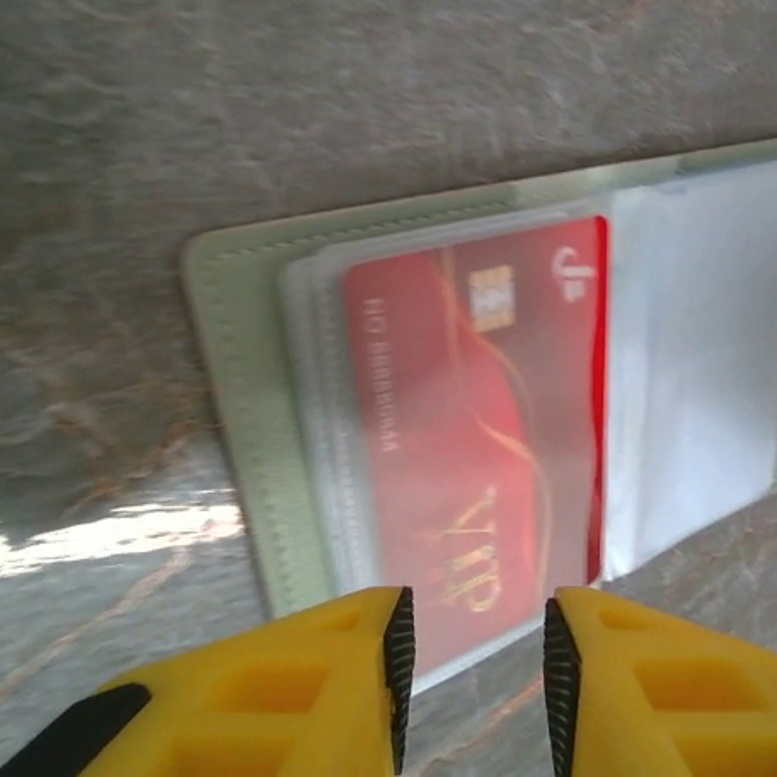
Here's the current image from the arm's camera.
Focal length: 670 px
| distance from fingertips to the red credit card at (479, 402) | 5 cm |
